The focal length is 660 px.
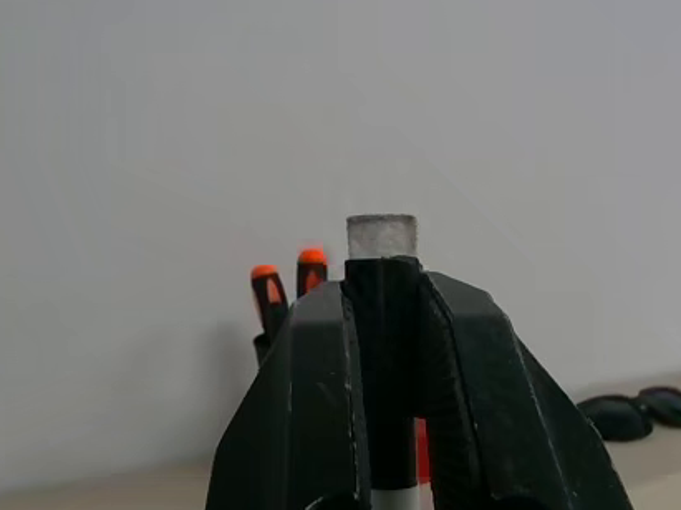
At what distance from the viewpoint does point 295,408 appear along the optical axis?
0.213ft

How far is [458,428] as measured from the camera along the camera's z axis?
2.59 inches

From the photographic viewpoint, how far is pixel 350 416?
64 mm

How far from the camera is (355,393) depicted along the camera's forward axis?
6.9 centimetres

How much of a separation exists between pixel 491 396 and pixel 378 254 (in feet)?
0.112

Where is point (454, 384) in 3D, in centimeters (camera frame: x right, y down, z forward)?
(1.2, 1.4, 6.9)

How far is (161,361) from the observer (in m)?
0.500

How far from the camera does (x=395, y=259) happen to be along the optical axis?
0.095 meters

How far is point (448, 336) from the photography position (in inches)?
3.01

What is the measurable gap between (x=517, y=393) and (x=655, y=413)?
0.636 metres

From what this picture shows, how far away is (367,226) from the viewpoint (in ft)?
0.327

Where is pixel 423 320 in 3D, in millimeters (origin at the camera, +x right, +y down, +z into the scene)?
(11, 9, 90)

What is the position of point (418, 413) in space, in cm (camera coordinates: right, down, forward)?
(1.1, 2.3, 9.4)

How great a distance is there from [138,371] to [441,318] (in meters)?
0.451

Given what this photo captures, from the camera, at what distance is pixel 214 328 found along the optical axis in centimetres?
51.5
